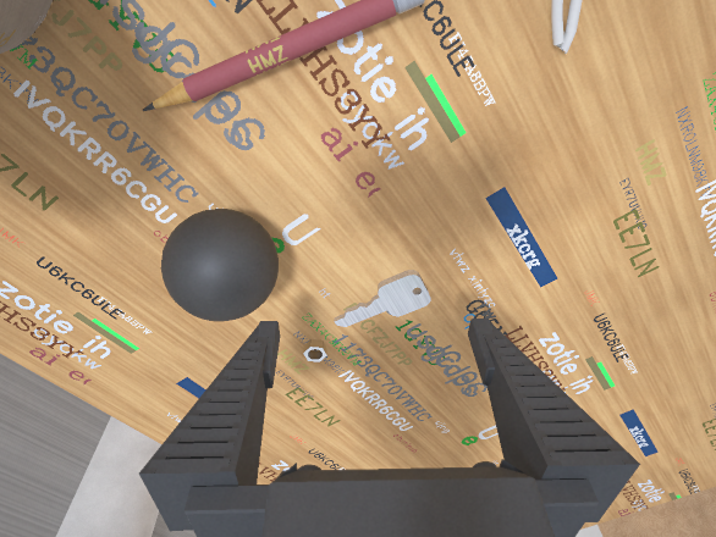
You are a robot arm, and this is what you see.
Prompt: What's the straight distance from the key located at (390,299) over to the nut located at (315,354)?
(a) 0.048 m
(b) 0.077 m
Response: (a) 0.048 m

Prompt: Tell me which of the pen located at (297,43) and the key located at (390,299) is more distant from the lens.
(a) the key
(b) the pen
Response: (a) the key

Prompt: What's the depth to the ball located at (220,265)?
(a) 0.141 m
(b) 0.040 m
(c) 0.075 m
(d) 0.021 m
Response: (a) 0.141 m

